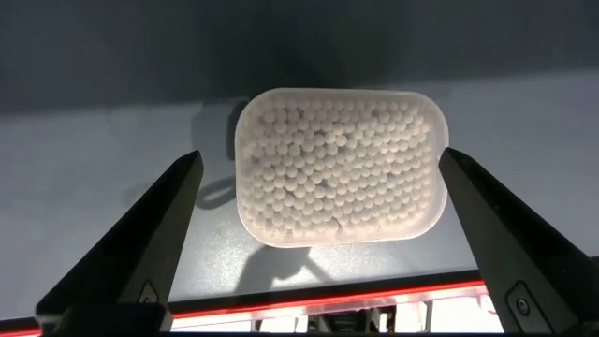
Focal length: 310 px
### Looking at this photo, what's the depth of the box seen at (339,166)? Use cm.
12.9 cm

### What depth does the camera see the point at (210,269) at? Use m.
0.214 m

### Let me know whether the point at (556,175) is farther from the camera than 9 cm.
yep

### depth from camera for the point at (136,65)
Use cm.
19.8 cm

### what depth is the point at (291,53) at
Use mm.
203 mm

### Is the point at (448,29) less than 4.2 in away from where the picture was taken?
nope

